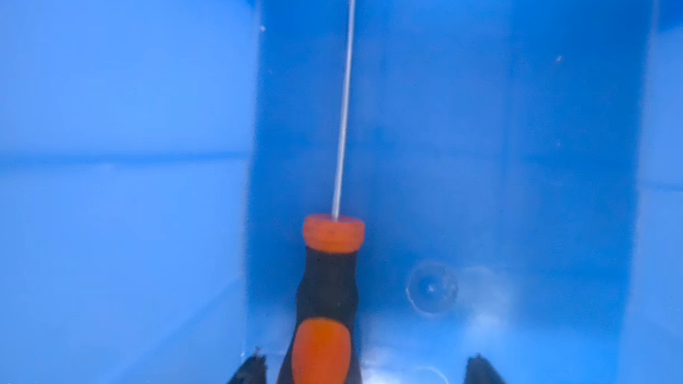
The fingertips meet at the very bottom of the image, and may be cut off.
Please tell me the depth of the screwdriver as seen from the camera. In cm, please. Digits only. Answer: 10.6
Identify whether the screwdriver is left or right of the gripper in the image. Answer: left
